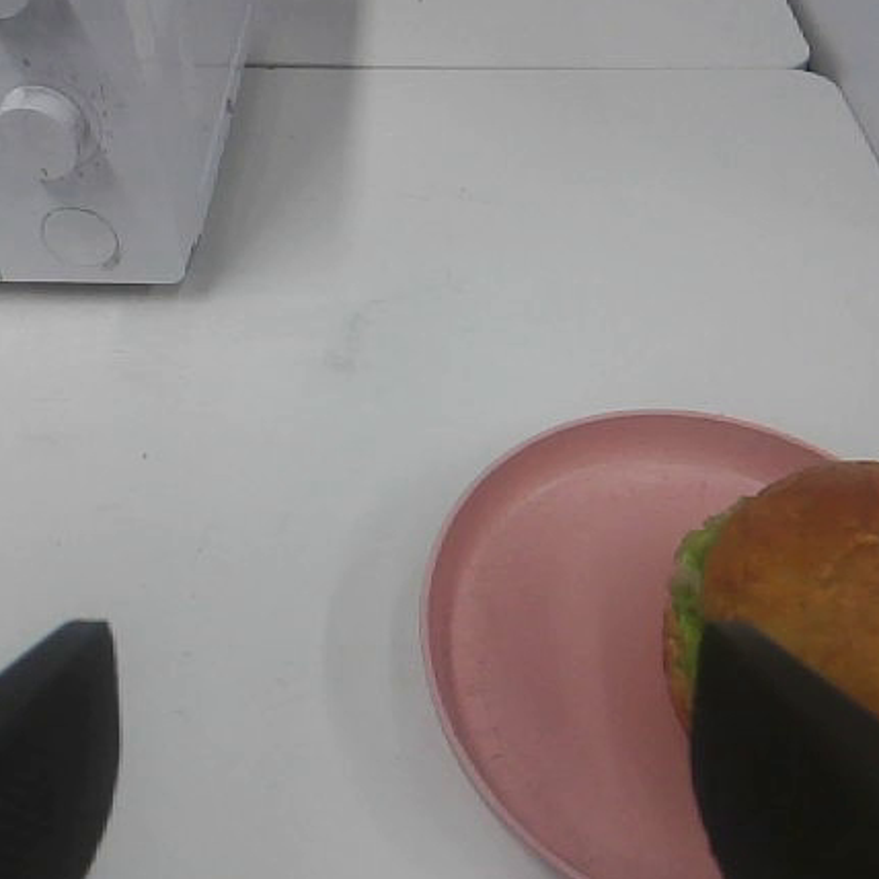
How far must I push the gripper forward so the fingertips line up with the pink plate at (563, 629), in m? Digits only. 0.241
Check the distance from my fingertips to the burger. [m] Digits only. 0.231
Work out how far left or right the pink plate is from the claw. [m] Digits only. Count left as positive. -0.065
